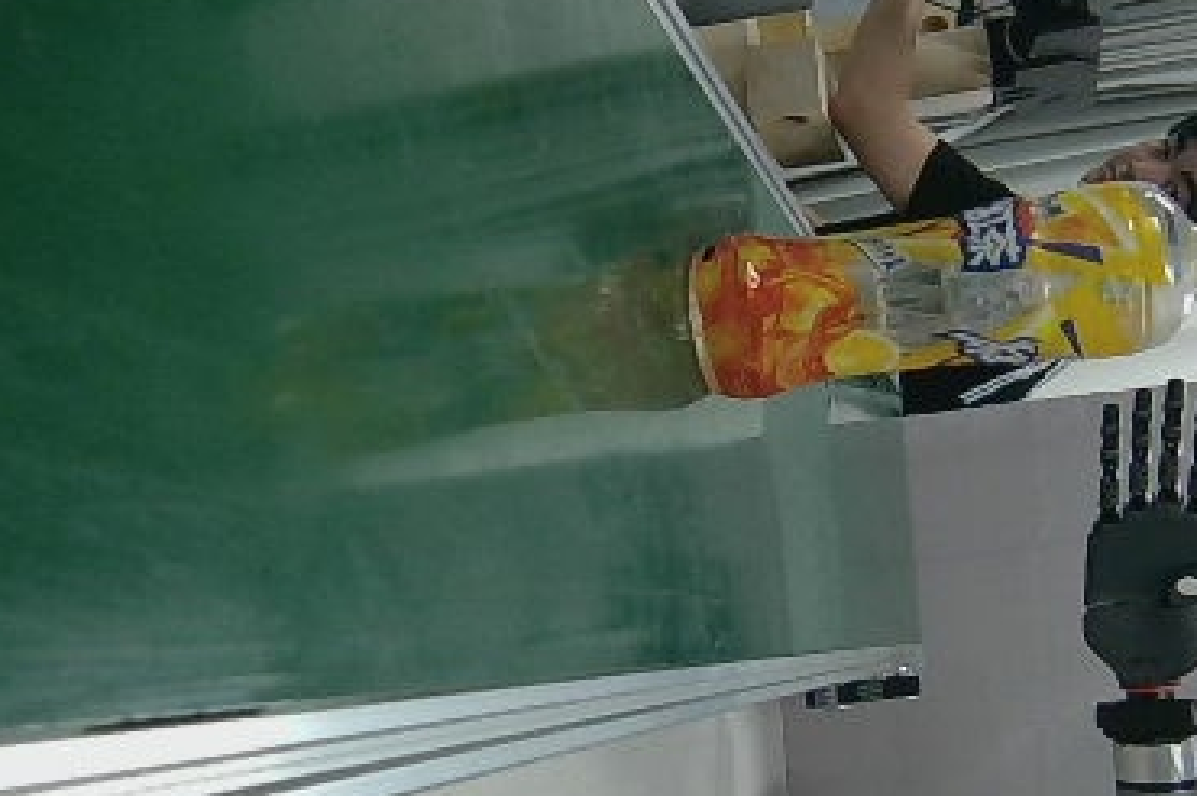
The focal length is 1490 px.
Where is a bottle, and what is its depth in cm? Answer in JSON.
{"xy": [1088, 270], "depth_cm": 58.0}
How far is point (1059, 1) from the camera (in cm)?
197.8
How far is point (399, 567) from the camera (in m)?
0.295
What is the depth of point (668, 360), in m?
0.544
